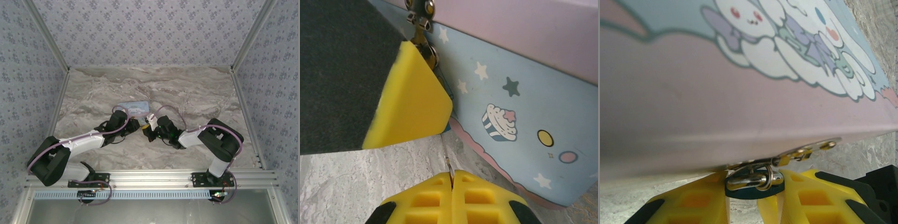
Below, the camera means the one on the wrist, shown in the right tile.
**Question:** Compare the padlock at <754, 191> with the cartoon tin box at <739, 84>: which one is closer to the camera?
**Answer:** The cartoon tin box sits closer.

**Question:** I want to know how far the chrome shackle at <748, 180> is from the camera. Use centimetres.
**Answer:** It's roughly 7 centimetres from the lens.

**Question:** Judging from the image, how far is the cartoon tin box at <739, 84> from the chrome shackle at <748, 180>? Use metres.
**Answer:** Looks like 0.04 metres.

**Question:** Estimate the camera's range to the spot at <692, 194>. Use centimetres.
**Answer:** 7 centimetres.

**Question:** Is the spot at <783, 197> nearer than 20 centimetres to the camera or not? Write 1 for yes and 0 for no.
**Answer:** 1

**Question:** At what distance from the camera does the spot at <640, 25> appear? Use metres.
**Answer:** 0.03 metres from the camera.

